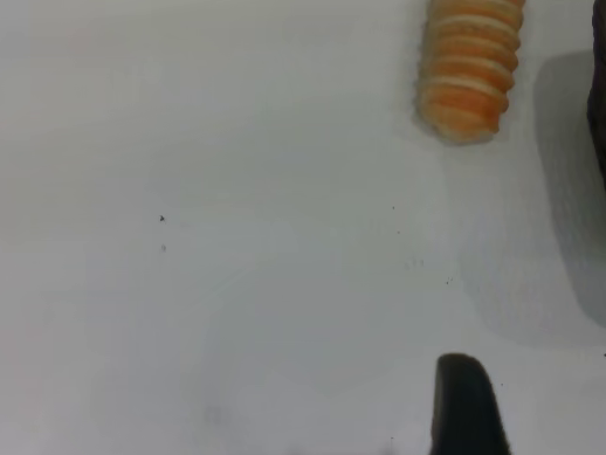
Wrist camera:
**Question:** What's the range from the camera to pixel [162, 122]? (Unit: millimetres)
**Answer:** 500 millimetres.

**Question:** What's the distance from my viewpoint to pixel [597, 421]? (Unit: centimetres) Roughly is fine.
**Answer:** 43 centimetres.

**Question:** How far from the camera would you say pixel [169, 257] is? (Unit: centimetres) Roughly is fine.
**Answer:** 47 centimetres.

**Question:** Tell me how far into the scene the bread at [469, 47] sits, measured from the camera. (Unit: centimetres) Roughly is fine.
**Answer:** 46 centimetres.

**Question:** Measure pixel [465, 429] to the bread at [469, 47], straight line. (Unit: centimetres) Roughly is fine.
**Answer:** 40 centimetres.

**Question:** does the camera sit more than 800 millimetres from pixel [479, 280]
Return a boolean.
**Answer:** False

